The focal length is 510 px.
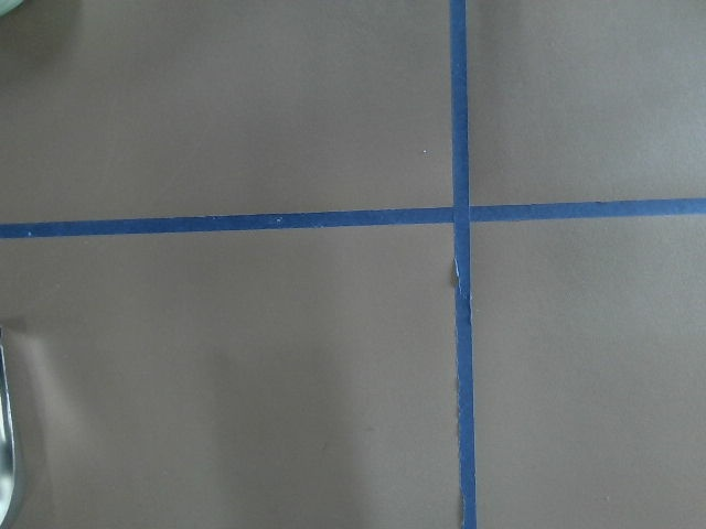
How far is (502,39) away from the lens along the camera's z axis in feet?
1.060

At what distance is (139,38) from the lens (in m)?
0.334

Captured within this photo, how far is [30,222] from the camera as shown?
0.342 meters

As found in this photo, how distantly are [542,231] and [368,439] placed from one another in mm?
175

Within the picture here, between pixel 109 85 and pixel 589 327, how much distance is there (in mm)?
350

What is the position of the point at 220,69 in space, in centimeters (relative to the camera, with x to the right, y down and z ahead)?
(-8.8, -12.6, 33.2)

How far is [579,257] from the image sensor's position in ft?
1.065

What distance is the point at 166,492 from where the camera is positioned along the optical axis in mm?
343

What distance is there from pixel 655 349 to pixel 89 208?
0.379 metres

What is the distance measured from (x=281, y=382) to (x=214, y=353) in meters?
0.049

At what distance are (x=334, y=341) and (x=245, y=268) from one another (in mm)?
76

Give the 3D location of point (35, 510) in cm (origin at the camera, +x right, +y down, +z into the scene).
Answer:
(-21.9, 17.0, 34.8)

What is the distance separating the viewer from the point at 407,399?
333mm

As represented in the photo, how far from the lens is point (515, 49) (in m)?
0.323

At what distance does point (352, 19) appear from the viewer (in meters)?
0.327

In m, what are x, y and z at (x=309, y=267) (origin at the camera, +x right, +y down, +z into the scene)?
(-0.029, 0.003, 0.333)

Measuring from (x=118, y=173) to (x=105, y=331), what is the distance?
0.106 metres

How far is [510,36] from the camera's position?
32.3 centimetres
